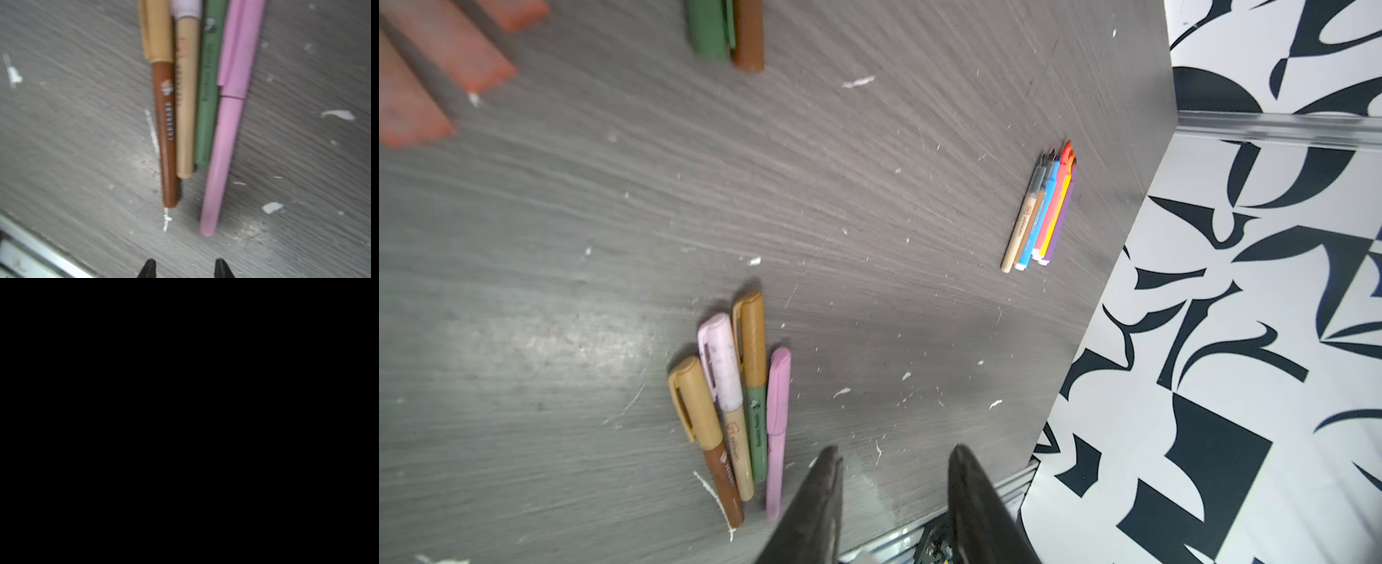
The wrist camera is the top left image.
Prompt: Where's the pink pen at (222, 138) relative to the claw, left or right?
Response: right

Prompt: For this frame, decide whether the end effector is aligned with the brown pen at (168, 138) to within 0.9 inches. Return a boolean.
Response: False

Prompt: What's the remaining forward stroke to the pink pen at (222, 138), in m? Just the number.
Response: 0.033

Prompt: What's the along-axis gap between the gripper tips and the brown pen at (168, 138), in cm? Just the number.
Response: 3.8

